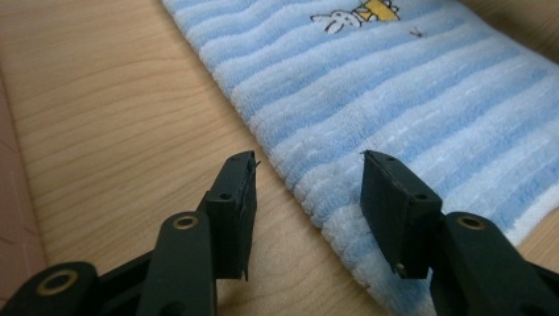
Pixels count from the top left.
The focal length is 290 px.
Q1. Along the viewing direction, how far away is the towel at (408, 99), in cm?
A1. About 13.5 centimetres.

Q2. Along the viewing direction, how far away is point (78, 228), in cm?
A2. About 10.5 centimetres.

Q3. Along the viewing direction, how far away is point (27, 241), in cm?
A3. About 9.1 centimetres.

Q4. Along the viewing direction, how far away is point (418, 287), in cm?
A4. About 8.2 centimetres.

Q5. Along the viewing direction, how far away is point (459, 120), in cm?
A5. About 13.4 centimetres.

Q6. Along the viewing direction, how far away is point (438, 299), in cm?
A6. About 6.8 centimetres.

